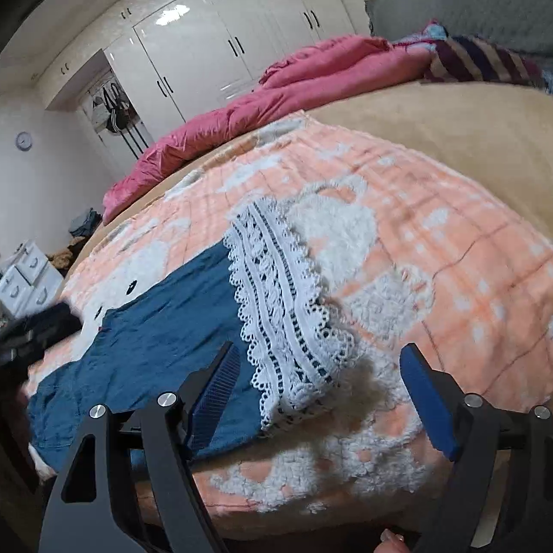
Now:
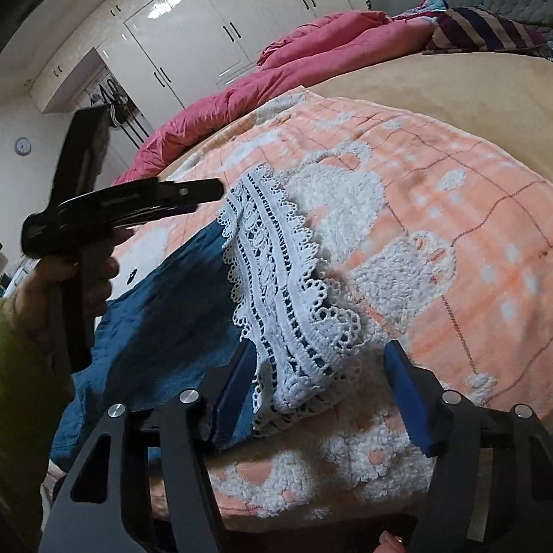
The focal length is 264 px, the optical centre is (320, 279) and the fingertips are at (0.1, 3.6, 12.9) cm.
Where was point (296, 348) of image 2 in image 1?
[302, 361]
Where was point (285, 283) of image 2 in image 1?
[291, 307]
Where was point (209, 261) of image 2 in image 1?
[215, 281]
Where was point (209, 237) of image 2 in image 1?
[215, 258]
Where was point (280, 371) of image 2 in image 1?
[286, 379]
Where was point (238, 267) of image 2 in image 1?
[244, 289]
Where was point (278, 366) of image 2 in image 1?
[284, 376]
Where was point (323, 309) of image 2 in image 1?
[326, 329]
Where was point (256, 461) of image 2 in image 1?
[258, 460]
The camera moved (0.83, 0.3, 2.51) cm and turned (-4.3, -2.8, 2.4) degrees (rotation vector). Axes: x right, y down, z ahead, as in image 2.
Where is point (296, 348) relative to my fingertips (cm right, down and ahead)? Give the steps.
Match in image 1: (302, 361)
Lens distortion: small
Without the rotation = (302, 361) rotated by (4.3, 2.8, -2.4) degrees = (318, 340)
Disparity in x = 318 - 296 = 22 px
Pixels from centre = 318 - 320 = -2 px
Depth = (focal length × move right - pixels from centre × move ahead) / disparity = (264 × 0.83 - (-2) × 2.51) / 22 = (219.12 - (-5.02)) / 22 = 224.14 / 22 = 10.2 cm
Right of the camera ≈ -1.0 cm
Down from the camera ≈ 2.8 cm
From the fingertips = (right, down, depth) - fingertips = (-1.0, 2.8, 10.2) - (0.1, 3.6, 12.9) = (-1.1, -0.8, -2.7) cm
Is that point where the fingertips would close? maybe
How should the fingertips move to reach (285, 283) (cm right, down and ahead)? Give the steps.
Match in image 1: (291, 307)
Lens distortion: small
Without the rotation = (291, 307) rotated by (4.3, 2.8, -2.4) degrees = (305, 288)
Disparity in x = 305 - 285 = 20 px
Pixels from centre = 305 - 320 = -15 px
Depth = (focal length × move right - pixels from centre × move ahead) / disparity = (264 × 0.83 - (-15) × 2.51) / 20 = (219.12 - (-37.65)) / 20 = 256.77 / 20 = 12.8 cm
Right of the camera = (x - centre x) × depth / focal length = (285 - 320) × 12.8 / 264 = -1.7 cm
Down from the camera = (y - centre y) × depth / focal length = (283 - 279) × 12.8 / 264 = 0.2 cm
From the fingertips = (right, down, depth) - fingertips = (-1.7, 0.2, 12.8) - (0.1, 3.6, 12.9) = (-1.8, -3.4, -0.1) cm
Is that point where the fingertips would close? no
